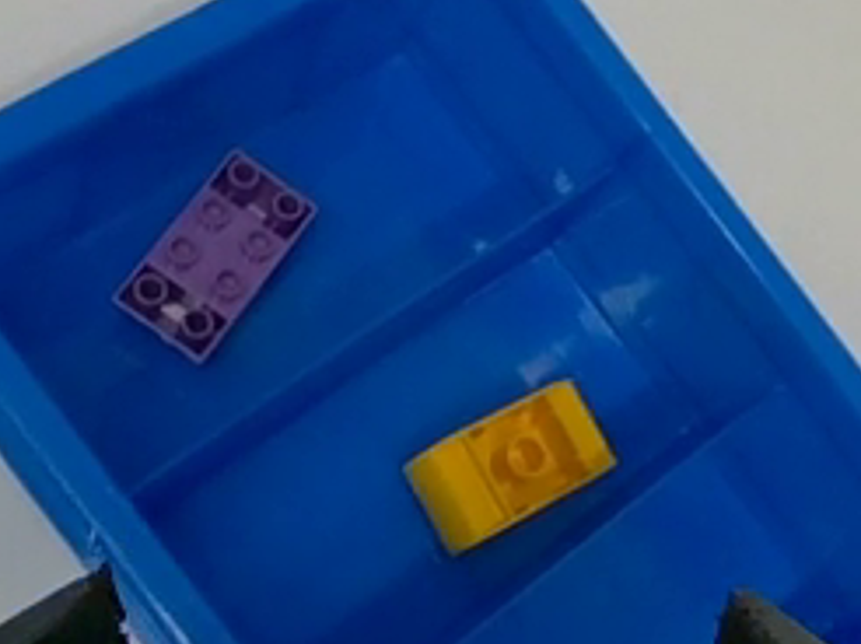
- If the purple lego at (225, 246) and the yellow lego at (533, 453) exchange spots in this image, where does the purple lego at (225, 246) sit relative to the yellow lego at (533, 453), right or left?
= right
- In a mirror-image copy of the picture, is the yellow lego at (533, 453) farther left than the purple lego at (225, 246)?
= yes
